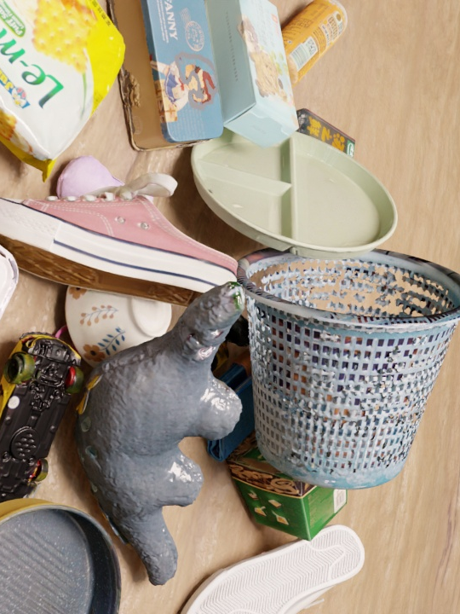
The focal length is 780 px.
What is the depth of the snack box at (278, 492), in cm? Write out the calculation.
Opposite edges: (227, 458), (328, 523)
True size ≈ 13.6 cm
Size in the image = √((328 - 227)² + (523 - 458)²) = 120 px
Depth = focal length × true size / size in the image = 780 × 13.6 / 120 = 88.4 cm
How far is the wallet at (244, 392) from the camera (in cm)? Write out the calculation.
Opposite edges: (244, 351), (230, 454)
True size ≈ 11.7 cm
Size in the image = √((244 - 230)² + (454 - 351)²) = 104 px
Depth = focal length × true size / size in the image = 780 × 11.7 / 104 = 87.8 cm
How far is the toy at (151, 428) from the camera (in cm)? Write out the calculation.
Opposite edges: (230, 282), (123, 541)
True size ≈ 25.3 cm
Size in the image = √((230 - 123)² + (541 - 282)²) = 280 px
Depth = focal length × true size / size in the image = 780 × 25.3 / 280 = 70.5 cm
